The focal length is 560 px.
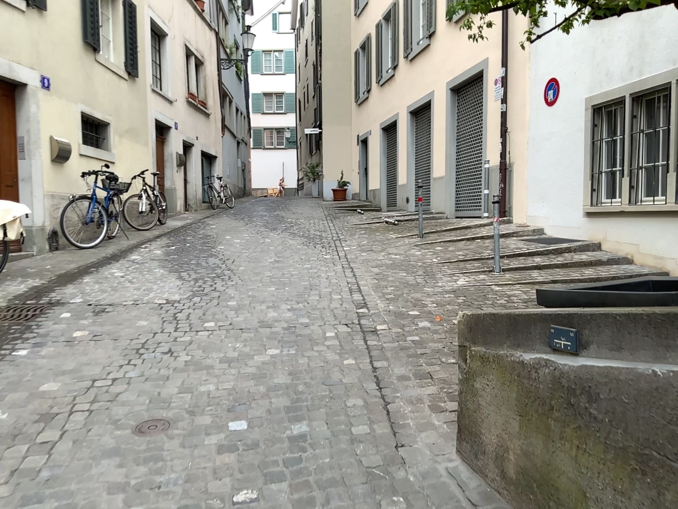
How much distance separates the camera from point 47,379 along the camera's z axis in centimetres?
331

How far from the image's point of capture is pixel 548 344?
1.84 m

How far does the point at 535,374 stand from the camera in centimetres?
195

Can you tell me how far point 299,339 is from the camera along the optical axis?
3.95 m

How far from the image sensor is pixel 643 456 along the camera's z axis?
1559mm

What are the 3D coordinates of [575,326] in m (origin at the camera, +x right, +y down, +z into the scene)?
(0.78, 0.23, 1.83)

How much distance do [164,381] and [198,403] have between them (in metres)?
0.39

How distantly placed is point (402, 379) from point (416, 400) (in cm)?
28

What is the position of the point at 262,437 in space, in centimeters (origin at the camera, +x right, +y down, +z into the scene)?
(-33, 84, 260)

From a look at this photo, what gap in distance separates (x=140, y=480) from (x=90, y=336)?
2.04 meters

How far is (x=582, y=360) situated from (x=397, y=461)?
1.00 m

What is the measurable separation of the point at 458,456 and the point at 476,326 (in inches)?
22.5

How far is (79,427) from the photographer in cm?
274

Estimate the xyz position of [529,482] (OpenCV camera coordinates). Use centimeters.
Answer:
(68, 79, 197)

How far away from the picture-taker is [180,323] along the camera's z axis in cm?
436

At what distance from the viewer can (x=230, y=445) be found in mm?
2535

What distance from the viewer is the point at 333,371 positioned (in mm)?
3361
